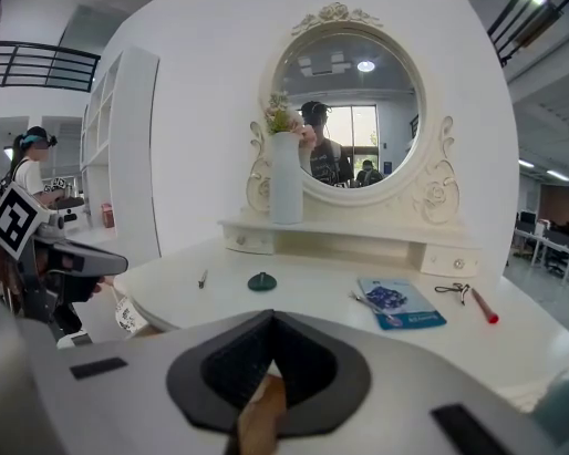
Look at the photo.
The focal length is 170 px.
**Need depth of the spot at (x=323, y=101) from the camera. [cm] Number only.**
45.2

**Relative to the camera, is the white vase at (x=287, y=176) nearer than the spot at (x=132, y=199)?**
yes

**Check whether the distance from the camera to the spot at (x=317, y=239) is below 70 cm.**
yes

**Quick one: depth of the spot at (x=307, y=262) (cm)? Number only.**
41.4

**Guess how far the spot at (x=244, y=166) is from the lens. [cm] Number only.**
59.0

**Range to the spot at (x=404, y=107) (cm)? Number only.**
37.8

